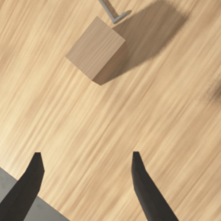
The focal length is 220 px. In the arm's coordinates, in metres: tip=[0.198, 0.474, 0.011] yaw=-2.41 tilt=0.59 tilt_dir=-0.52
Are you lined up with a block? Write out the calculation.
Block: pixel (98, 51)
Going straight down, the gripper lands at: (107, 144)
Gap right in the image ≈ -0.001 m
Gap up in the image ≈ 0.091 m
Image right, in the arm's axes = (cos(yaw), sin(yaw)) = (cos(-2.41), sin(-2.41)) = (-0.744, -0.668)
Image up, in the arm's axes = (-sin(yaw), cos(yaw)) = (0.668, -0.744)
Move = gap right × image right + gap up × image up = -0.001 × (-0.744, -0.668) + 0.091 × (0.668, -0.744) = (0.062, -0.067) m
New position = tip + move = (0.198, 0.474) + (0.062, -0.067) = (0.260, 0.407) m
Length of the move = √(0.062² + (-0.067)²) = 0.091 m
Lined up (within 0.02 m)? 0.091 ≥ 0.02, so no
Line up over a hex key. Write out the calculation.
Hex key: pixel (107, 9)
Going straight down, the gripper lands at: (107, 144)
Gap right in the image ≈ 0.001 m
Gap up in the image ≈ 0.144 m
Image right, in the arm's axes = (cos(yaw), sin(yaw)) = (cos(-2.41), sin(-2.41)) = (-0.744, -0.668)
Image up, in the arm's axes = (-sin(yaw), cos(yaw)) = (0.668, -0.744)
Move = gap right × image right + gap up × image up = 0.001 × (-0.744, -0.668) + 0.144 × (0.668, -0.744) = (0.095, -0.108) m
New position = tip + move = (0.198, 0.474) + (0.095, -0.108) = (0.293, 0.366) m
Length of the move = √(0.095² + (-0.108)²) = 0.144 m
Lined up to begin with (within 0.02 m)? 0.144 ≥ 0.02, so no
